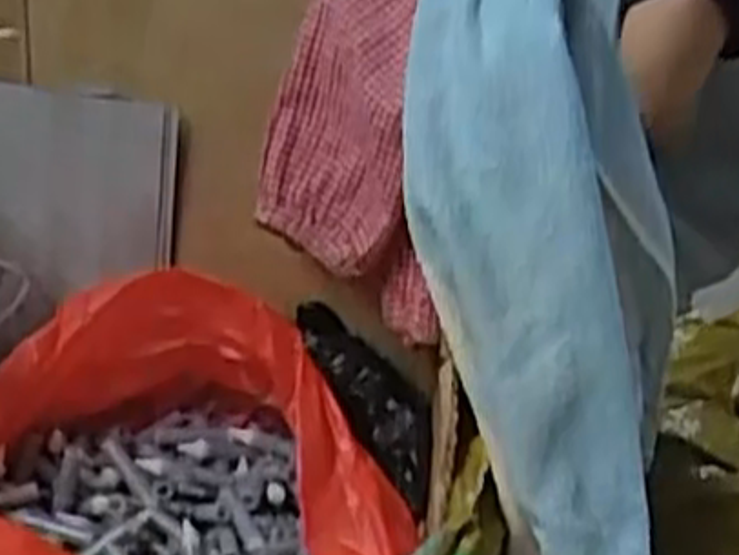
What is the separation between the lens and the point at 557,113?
50.2 centimetres

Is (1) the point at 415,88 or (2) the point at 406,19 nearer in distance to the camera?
(1) the point at 415,88

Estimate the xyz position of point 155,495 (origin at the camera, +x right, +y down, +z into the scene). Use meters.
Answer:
(-0.103, 0.105, 0.616)

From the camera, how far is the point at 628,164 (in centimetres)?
56.9

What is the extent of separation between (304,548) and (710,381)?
0.295 m

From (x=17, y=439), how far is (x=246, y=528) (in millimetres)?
120

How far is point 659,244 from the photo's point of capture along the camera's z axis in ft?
1.935

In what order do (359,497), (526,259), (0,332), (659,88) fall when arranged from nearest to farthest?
(526,259)
(359,497)
(0,332)
(659,88)

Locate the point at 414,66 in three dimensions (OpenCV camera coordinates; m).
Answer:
(0.018, -0.086, 0.531)

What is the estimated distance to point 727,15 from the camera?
1098 millimetres

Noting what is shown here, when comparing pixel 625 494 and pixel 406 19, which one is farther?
pixel 406 19

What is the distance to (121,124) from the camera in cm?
61.7

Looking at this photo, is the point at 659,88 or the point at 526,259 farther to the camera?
the point at 659,88

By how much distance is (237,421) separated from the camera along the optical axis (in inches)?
26.34

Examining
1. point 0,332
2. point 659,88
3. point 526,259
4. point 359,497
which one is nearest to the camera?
point 526,259

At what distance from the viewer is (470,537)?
484mm

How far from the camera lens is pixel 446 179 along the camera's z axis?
513mm

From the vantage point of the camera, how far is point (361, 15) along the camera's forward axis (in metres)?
0.598

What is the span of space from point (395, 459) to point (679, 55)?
21.81 inches

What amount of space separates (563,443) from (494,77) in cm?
14.7

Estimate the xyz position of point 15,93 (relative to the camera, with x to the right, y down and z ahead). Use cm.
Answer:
(-16.6, -8.6, 60.7)

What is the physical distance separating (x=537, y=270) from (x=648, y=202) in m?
0.107

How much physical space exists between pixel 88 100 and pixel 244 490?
0.660 ft
